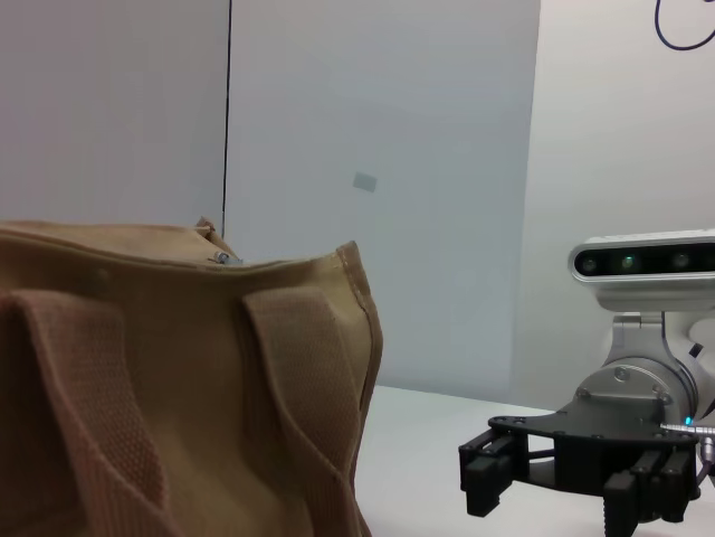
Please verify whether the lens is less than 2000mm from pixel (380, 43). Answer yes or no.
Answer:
Yes.
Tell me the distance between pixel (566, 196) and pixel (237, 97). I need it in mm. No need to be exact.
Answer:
1538
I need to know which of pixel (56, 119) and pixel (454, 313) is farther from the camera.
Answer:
pixel (454, 313)
